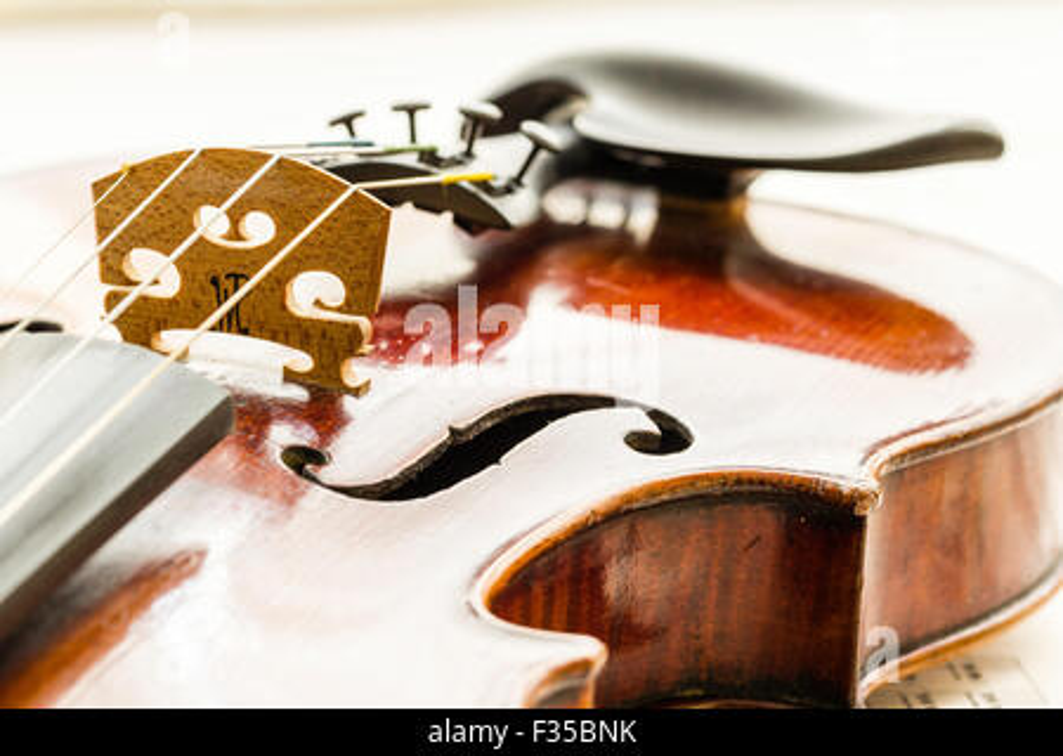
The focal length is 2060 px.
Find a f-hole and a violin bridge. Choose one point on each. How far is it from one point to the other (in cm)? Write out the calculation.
F-hole: at (494, 447), depth ≈ 29.2 cm
Violin bridge: at (237, 249), depth ≈ 29.5 cm
Difference across the image ≈ 4.7 cm
Depth difference = 29.5 - 29.2 = 0.3 cm
Straight-line distance = √(difference across the image² + depth difference²) = √(4.7² + 0.3²) = 4.7 cm
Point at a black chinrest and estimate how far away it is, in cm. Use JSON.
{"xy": [726, 119], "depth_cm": 40.6}
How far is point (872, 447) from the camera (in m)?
0.30
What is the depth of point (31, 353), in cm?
27.3
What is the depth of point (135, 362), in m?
0.27
